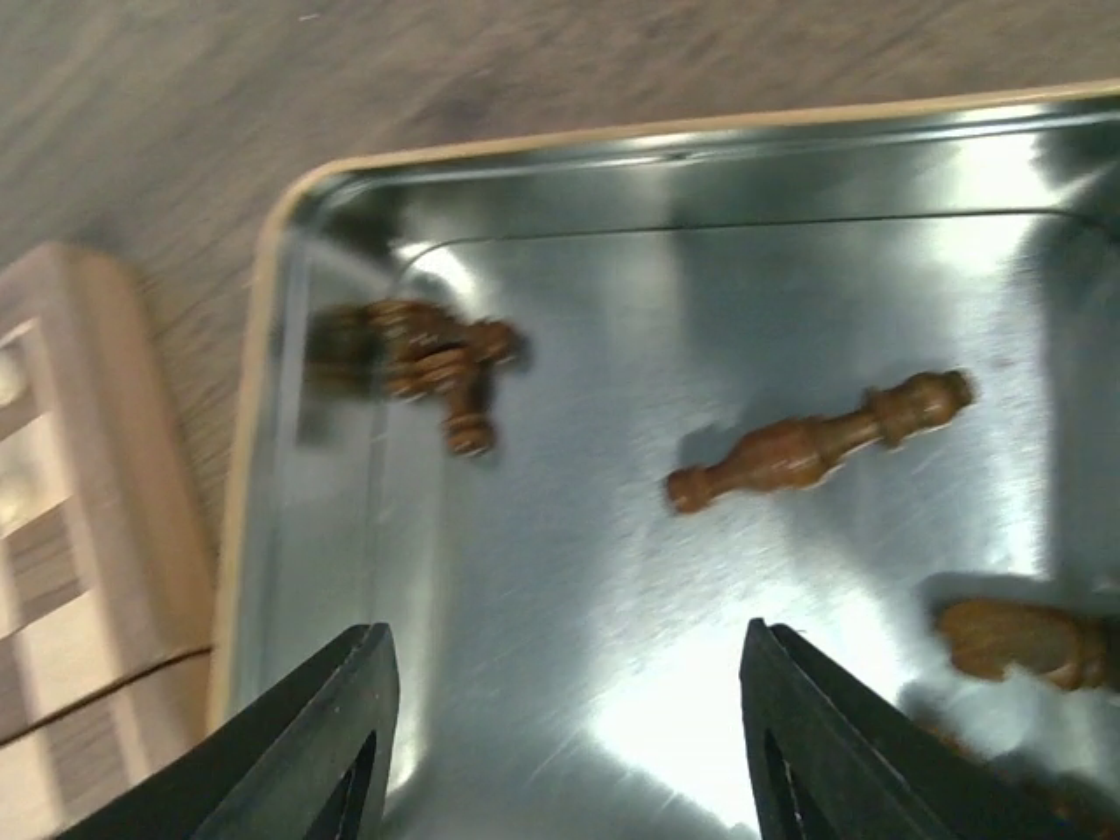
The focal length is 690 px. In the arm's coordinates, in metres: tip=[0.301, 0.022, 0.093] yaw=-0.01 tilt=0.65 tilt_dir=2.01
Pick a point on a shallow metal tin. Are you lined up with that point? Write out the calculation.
Shallow metal tin: pixel (709, 280)
Going straight down, the gripper lands at: (668, 601)
Offset right in the image ~ 0.013 m
Offset up in the image ~ 0.080 m
Image right, in the arm's axes = (cos(yaw), sin(yaw)) = (cos(-0.01), sin(-0.01)) = (1.000, -0.010)
Image up, in the arm's axes = (-sin(yaw), cos(yaw)) = (0.010, 1.000)
Move = offset right * image right + offset up * image up = 0.013 * (1.000, -0.010) + 0.080 * (0.010, 1.000) = (0.014, 0.080) m
Goal = tip + move = (0.301, 0.022) + (0.014, 0.080) = (0.315, 0.102) m
Distance to move = sqrt(0.014**2 + 0.080**2) = 0.081 m
Lined up (within 0.02 m)? 0.081 >= 0.02, so no
